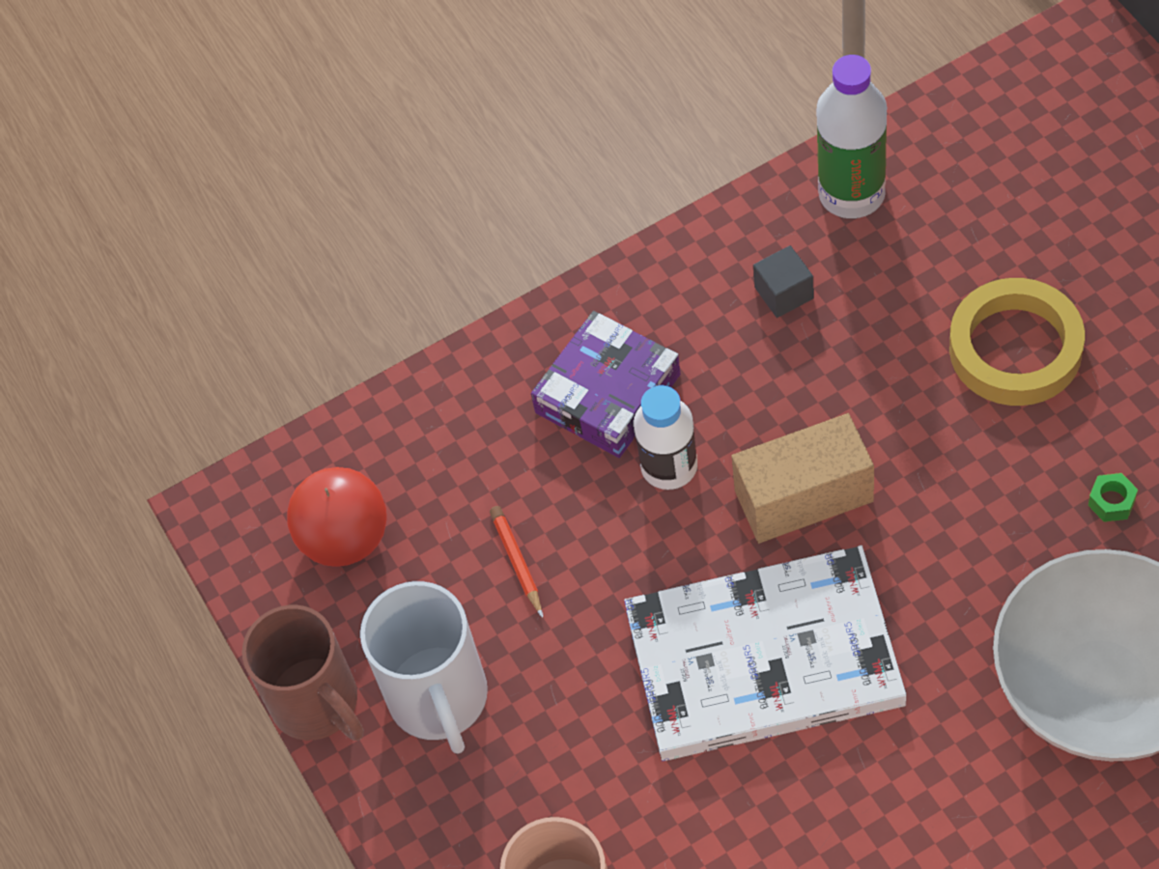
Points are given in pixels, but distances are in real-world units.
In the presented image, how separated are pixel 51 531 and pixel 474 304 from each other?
23.78 inches

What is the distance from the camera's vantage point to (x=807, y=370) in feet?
6.50

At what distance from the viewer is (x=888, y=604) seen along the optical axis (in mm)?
1871

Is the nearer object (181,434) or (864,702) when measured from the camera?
(864,702)

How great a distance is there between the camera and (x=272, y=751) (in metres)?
2.84

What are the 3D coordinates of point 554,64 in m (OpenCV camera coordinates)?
(-0.033, -0.503, 3.299)

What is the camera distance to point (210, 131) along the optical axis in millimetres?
3300

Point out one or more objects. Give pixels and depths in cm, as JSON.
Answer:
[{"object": "bottle", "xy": [852, 141], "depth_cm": 195.5}, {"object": "mug", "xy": [293, 660], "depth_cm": 188.5}]

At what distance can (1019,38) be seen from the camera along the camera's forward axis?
2.12 meters

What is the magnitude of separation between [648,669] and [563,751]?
0.293ft

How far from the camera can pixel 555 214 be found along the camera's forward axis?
3.18 m

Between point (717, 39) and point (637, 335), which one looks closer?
point (637, 335)

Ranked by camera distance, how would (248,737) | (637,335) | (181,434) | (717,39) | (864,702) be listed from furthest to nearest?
1. (717,39)
2. (181,434)
3. (248,737)
4. (637,335)
5. (864,702)

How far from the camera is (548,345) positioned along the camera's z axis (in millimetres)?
2017

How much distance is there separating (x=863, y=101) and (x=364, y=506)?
510 mm

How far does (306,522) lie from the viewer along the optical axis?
6.177 ft

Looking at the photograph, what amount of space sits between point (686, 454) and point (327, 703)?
34.0 cm

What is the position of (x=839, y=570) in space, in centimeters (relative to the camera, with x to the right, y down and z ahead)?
(20.0, 10.4, 186.7)
